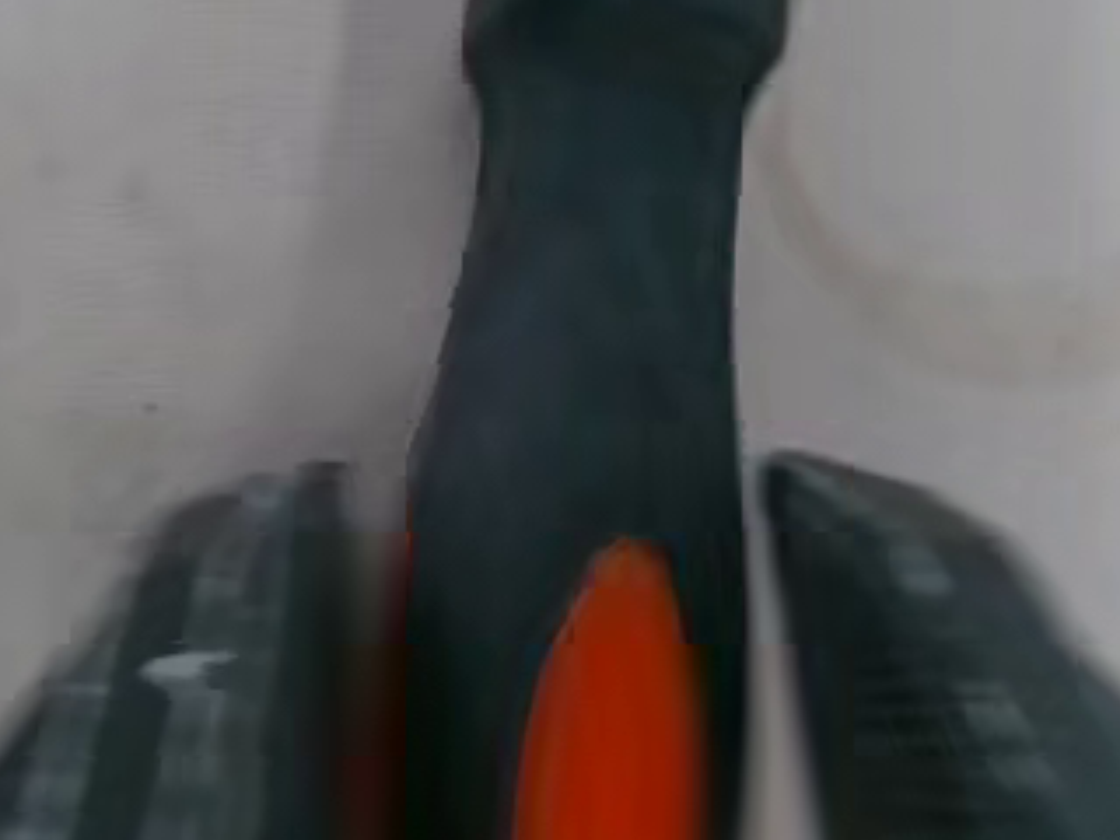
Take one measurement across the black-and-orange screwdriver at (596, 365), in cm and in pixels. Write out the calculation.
Physical span: about 2.0 cm
Endpoints: (443, 356), (733, 373)
Span in pixels = sqrt((733 - 443)^2 + (373 - 356)^2) = 290 px
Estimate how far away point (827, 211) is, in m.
0.12
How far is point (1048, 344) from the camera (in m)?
0.12
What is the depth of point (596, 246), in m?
0.09
